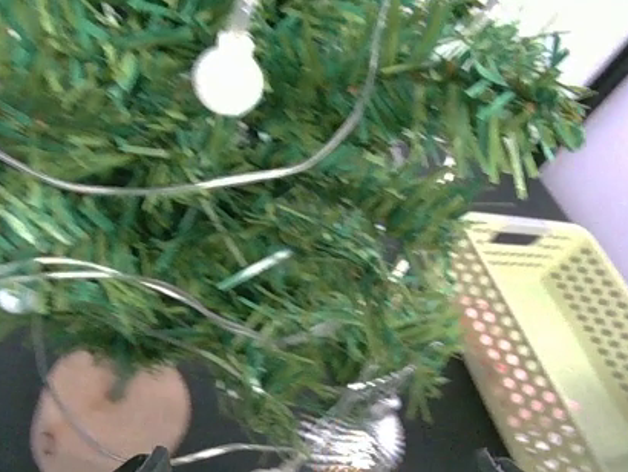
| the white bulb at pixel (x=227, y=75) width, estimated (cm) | 1.5 |
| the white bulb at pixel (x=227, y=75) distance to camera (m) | 0.132 |
